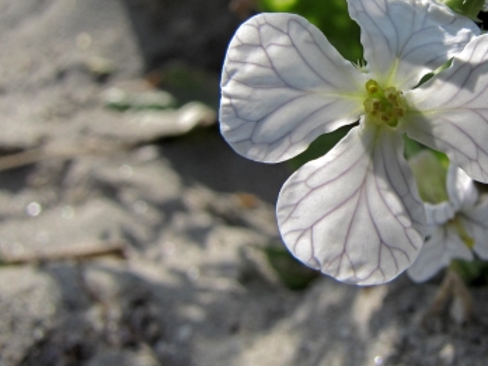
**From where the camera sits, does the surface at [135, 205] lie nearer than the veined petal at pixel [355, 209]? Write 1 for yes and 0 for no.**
0

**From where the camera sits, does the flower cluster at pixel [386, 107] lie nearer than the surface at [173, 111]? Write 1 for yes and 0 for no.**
1

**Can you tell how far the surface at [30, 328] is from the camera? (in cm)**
13.7 cm.

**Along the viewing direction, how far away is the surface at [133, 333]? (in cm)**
Around 14.2 cm.

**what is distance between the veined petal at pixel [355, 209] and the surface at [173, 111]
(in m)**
Somewhere around 0.089 m.

